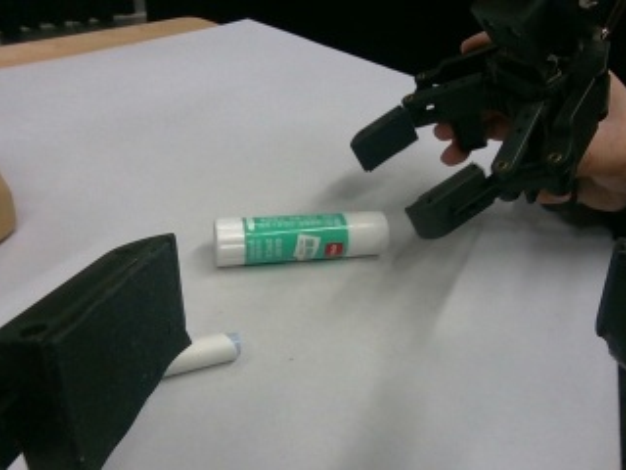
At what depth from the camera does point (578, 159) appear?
187 millimetres

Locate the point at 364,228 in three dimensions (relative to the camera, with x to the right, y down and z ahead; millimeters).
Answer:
(30, -4, 240)

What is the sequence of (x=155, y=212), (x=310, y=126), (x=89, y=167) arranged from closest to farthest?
(x=155, y=212) → (x=89, y=167) → (x=310, y=126)

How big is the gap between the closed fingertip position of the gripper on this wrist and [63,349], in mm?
75

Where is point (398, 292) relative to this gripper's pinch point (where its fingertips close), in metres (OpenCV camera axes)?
(0.029, 0.025, 0.125)

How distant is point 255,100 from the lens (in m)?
0.405

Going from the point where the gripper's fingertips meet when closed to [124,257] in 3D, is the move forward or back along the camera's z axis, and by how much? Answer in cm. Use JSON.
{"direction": "back", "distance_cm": 3.0}

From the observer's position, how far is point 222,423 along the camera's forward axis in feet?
0.558

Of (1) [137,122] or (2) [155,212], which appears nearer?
(2) [155,212]

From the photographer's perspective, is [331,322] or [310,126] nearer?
[331,322]

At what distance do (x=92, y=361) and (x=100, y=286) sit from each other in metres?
0.012

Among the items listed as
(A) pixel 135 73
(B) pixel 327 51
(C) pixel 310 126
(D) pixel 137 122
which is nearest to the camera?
(D) pixel 137 122

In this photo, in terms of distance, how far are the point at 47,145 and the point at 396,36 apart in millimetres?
970

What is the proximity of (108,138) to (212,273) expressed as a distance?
0.157 meters

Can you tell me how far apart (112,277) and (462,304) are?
0.666ft

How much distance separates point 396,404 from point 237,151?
222mm

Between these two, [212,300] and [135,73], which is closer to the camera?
[212,300]

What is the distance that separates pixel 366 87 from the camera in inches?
18.74

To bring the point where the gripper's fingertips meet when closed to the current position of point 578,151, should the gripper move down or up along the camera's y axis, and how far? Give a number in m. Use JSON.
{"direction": "up", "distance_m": 0.046}

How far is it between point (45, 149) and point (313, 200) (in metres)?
0.181

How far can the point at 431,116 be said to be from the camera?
0.251m

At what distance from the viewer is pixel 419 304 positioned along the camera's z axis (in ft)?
0.760

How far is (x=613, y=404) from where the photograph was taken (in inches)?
7.69

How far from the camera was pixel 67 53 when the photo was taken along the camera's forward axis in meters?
0.471

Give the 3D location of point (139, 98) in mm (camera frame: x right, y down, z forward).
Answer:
(-146, -116, 375)

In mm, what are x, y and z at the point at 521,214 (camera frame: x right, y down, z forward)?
(162, -16, 318)

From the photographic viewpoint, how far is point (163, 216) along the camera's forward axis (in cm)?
26.1
